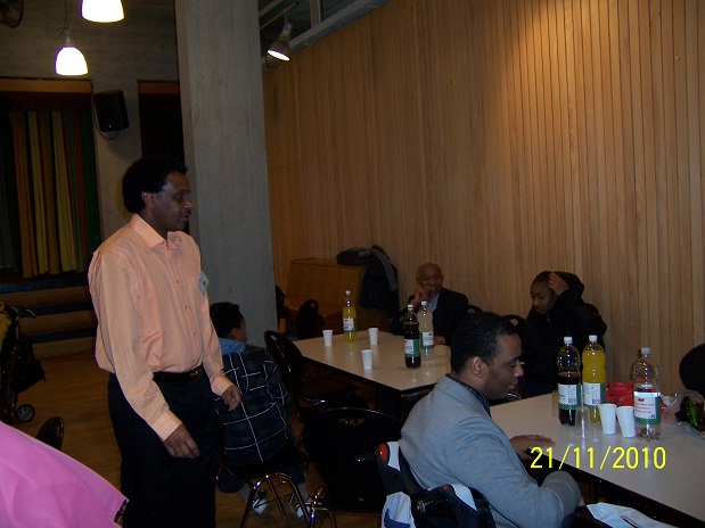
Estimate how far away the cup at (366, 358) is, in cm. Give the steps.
Edges: (366, 349), (367, 371)
Actual size ≈ 11.7 cm
Size in pixels = √((367 − 366)² + (371 − 349)²) = 22 px
Focal length ≈ 670 px
Depth = focal length × actual size / size in pixels = 670 × 11.7 / 22 = 356.3 cm
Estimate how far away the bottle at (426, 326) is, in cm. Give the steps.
Edges: (423, 301), (427, 357)
Actual size ≈ 32.0 cm
Size in pixels = √((427 − 423)² + (357 − 301)²) = 56 px
Depth = focal length × actual size / size in pixels = 670 × 32.0 / 56 = 382.9 cm
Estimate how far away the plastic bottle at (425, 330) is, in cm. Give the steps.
Edges: (423, 301), (428, 357)
Actual size ≈ 32.0 cm
Size in pixels = √((428 − 423)² + (357 − 301)²) = 56 px
Depth = focal length × actual size / size in pixels = 670 × 32.0 / 56 = 382.9 cm
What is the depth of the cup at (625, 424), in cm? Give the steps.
Edges: (624, 406), (628, 438)
Actual size ≈ 11.4 cm
Size in pixels = √((628 − 624)² + (438 − 406)²) = 32 px
Depth = focal length × actual size / size in pixels = 670 × 11.4 / 32 = 238.7 cm
